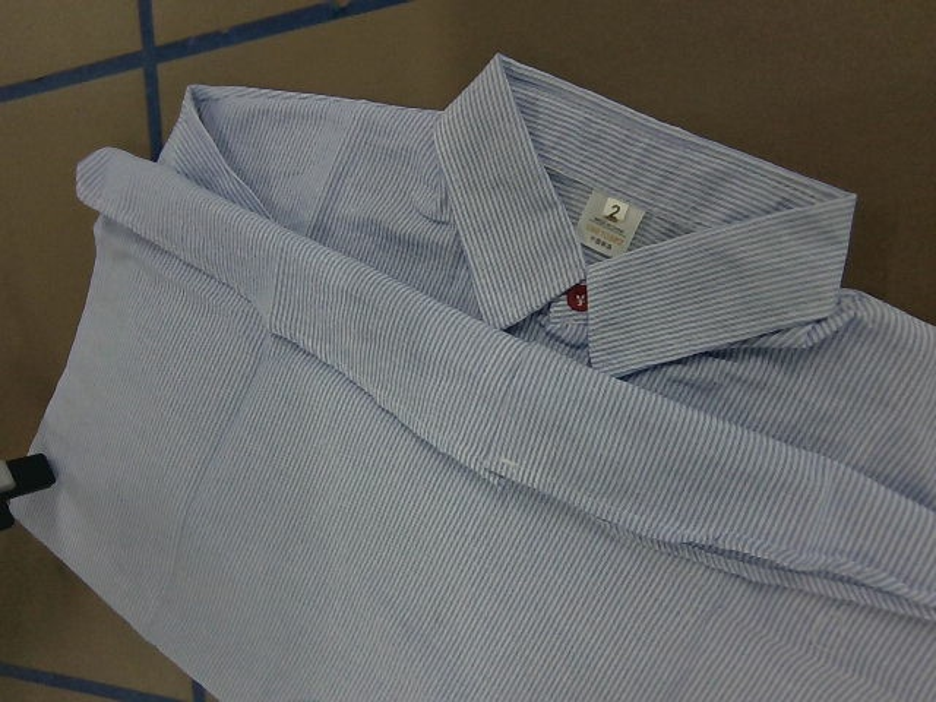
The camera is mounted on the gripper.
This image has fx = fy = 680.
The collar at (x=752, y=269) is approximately 3.7 in in width.
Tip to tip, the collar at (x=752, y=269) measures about 6.7 in.
